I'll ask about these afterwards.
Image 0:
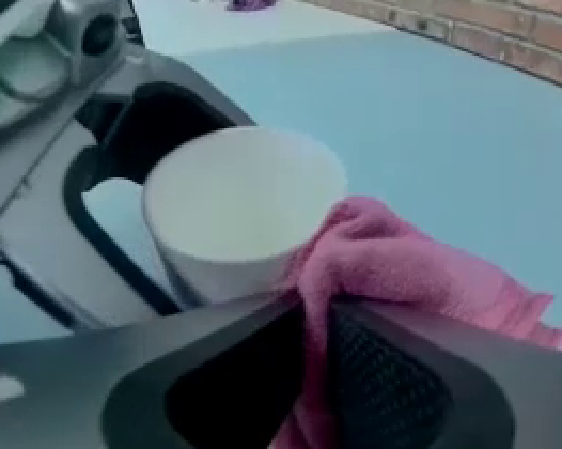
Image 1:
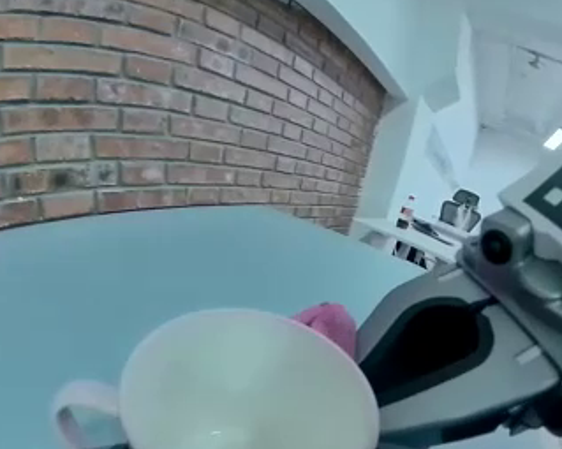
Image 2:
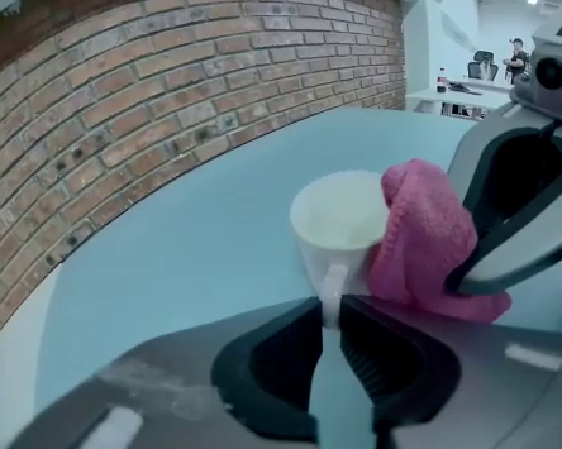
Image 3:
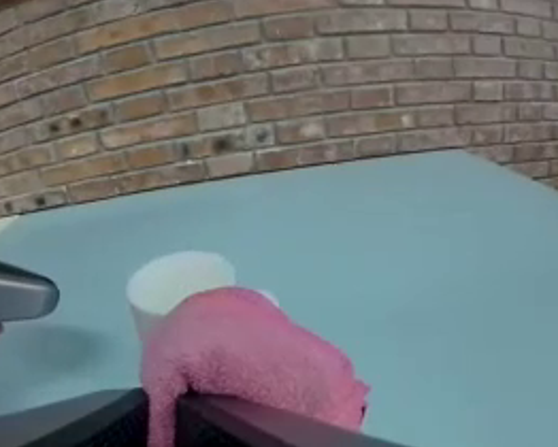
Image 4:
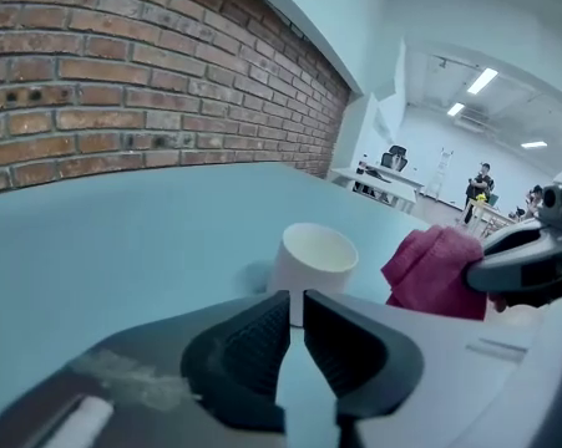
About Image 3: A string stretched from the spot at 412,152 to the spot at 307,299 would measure 63.3 centimetres.
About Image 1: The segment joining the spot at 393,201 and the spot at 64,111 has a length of 143.8 centimetres.
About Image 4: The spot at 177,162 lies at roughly 54.2 centimetres from the camera.
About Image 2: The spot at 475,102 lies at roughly 51.8 centimetres from the camera.
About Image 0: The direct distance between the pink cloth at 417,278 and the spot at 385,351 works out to 2.9 centimetres.
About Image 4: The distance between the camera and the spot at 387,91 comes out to 126.3 centimetres.
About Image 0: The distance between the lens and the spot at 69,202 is 9.5 centimetres.
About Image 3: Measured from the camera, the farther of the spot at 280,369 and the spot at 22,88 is the spot at 22,88.
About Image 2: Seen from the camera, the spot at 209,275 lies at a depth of 23.9 centimetres.
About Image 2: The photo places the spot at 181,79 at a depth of 42.5 centimetres.
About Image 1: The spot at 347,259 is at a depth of 54.2 centimetres.
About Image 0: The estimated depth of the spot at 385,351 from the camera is 8.3 centimetres.
